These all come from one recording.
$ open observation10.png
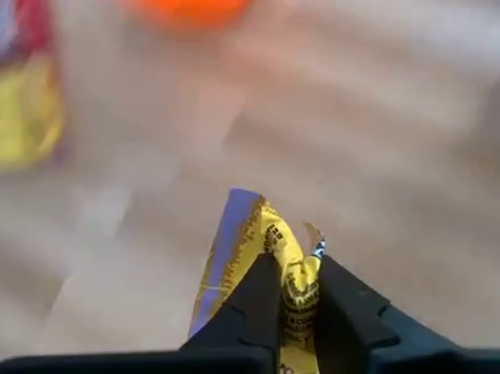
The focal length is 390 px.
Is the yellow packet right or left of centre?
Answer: Left.
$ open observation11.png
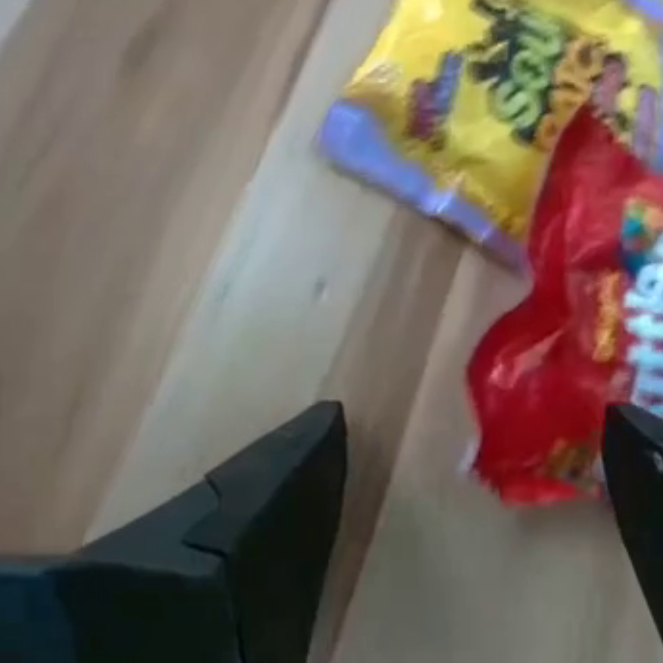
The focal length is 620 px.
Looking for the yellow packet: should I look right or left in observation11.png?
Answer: Right.
